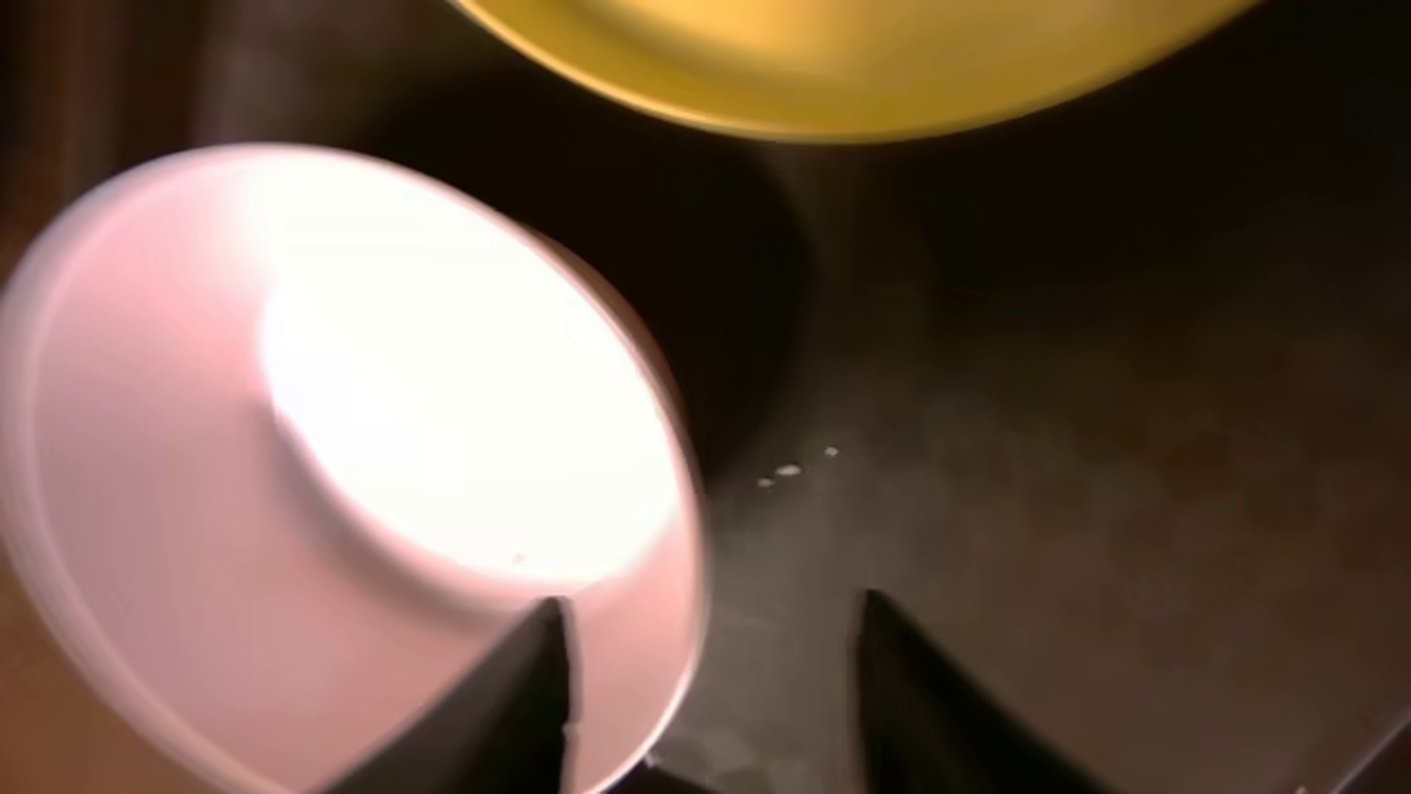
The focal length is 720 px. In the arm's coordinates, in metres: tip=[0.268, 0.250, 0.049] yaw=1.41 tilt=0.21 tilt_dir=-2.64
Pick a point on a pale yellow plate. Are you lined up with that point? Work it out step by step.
Pale yellow plate: at (796, 69)
Where the gripper would land: (736, 493)
Gap right in the picture ≈ 0.009 m
Gap up in the picture ≈ 0.080 m
Picture right, in the arm's axes = (cos(yaw), sin(yaw)) = (cos(1.41), sin(1.41)) = (0.160, 0.987)
Picture up, in the arm's axes = (-sin(yaw), cos(yaw)) = (-0.987, 0.160)
Move = gap right × picture right + gap up × picture up = 0.009 × (0.160, 0.987) + 0.080 × (-0.987, 0.160) = (-0.078, 0.022) m
Goal = tip + move = (0.268, 0.250) + (-0.078, 0.022) = (0.190, 0.272) m
Length of the move = √((-0.078)² + 0.022²) = 0.081 m
Lined up (within 0.02 m)? 0.081 ≥ 0.02, so no
